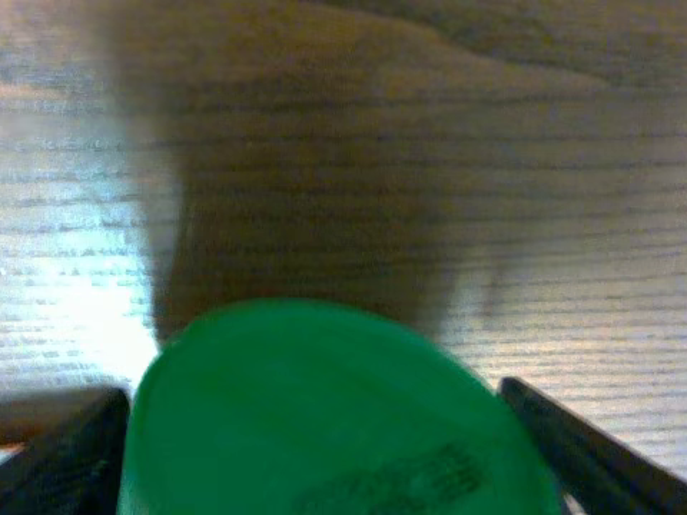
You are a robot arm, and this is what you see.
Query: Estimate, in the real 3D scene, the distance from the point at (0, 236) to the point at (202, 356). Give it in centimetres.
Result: 5 cm
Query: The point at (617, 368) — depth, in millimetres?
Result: 121 mm
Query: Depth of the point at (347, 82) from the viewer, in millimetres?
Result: 86 mm
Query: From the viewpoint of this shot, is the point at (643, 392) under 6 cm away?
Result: Nope
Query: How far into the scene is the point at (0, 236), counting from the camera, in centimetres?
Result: 9 cm
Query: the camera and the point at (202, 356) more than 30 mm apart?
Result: Yep
